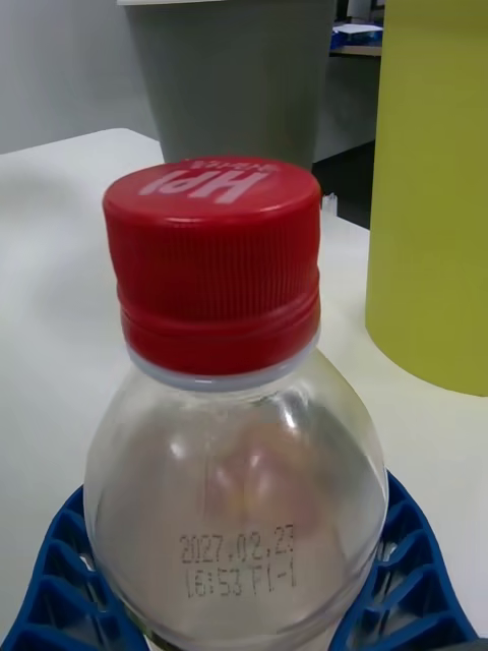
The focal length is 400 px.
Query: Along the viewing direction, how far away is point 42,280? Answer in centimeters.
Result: It's roughly 44.7 centimeters from the lens.
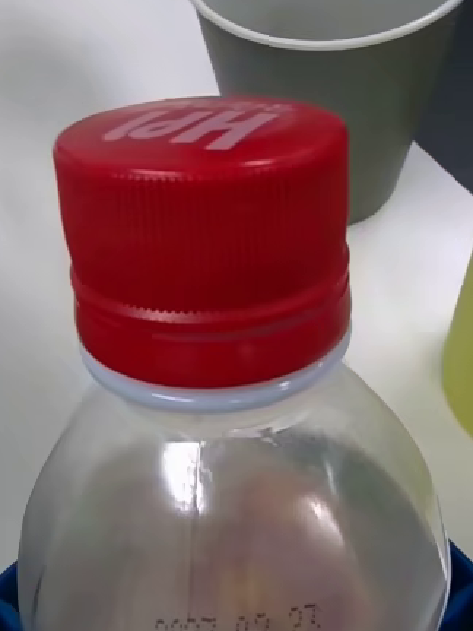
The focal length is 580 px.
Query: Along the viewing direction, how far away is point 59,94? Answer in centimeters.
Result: It's roughly 70.7 centimeters from the lens.
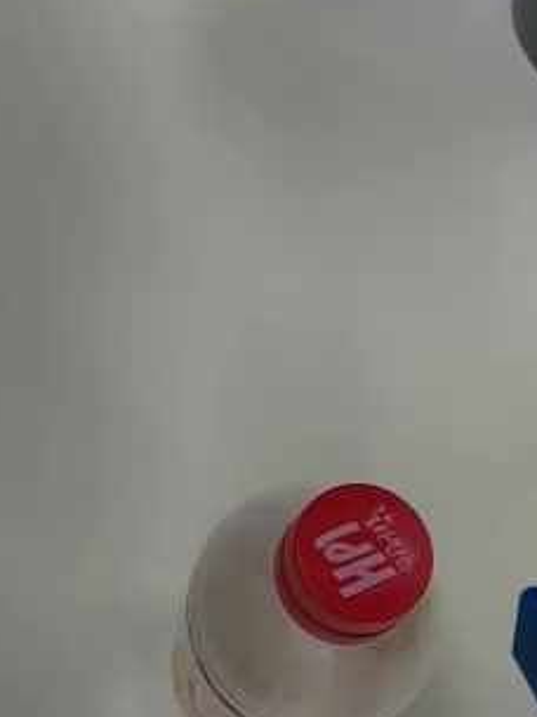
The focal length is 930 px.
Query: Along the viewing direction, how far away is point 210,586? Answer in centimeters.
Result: It's roughly 24.0 centimeters from the lens.
